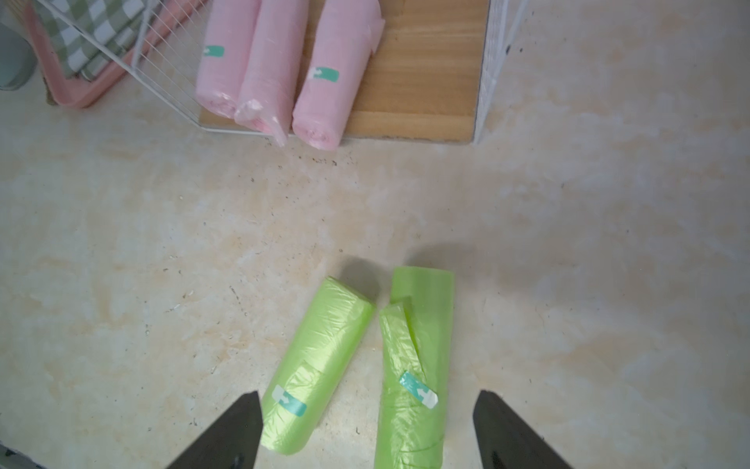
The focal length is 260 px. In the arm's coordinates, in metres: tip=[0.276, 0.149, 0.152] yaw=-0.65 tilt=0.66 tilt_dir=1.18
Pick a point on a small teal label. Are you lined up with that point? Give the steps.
Small teal label: at (279, 394)
Going straight down, the gripper lands at: (396, 349)
Gap right in the picture ≈ -0.091 m
Gap up in the picture ≈ -0.036 m
Picture right, in the arm's axes = (cos(yaw), sin(yaw)) = (cos(-0.65), sin(-0.65)) = (0.796, -0.605)
Picture up, in the arm's axes = (-sin(yaw), cos(yaw)) = (0.605, 0.796)
Move = gap right * picture right + gap up * picture up = -0.091 * (0.796, -0.605) + (-0.036) * (0.605, 0.796) = (-0.094, 0.026) m
Target = tip + move = (0.276, 0.149) + (-0.094, 0.026) = (0.182, 0.175) m
Length of the move = sqrt((-0.094)^2 + 0.026^2) = 0.098 m
Lined up (within 0.02 m)? 0.098 >= 0.02, so no
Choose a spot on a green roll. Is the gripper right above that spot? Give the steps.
Green roll: at (418, 316)
Going straight down, the gripper lands at: (396, 349)
Gap right in the picture ≈ 0.014 m
Gap up in the picture ≈ 0.021 m
Picture right, in the arm's axes = (cos(yaw), sin(yaw)) = (cos(-0.65), sin(-0.65)) = (0.796, -0.605)
Picture up, in the arm's axes = (-sin(yaw), cos(yaw)) = (0.605, 0.796)
Move = gap right * picture right + gap up * picture up = 0.014 * (0.796, -0.605) + 0.021 * (0.605, 0.796) = (0.024, 0.008) m
Target = tip + move = (0.276, 0.149) + (0.024, 0.008) = (0.300, 0.157) m
Length of the move = sqrt(0.024^2 + 0.008^2) = 0.025 m
Lined up (within 0.02 m)? 0.025 >= 0.02, so no
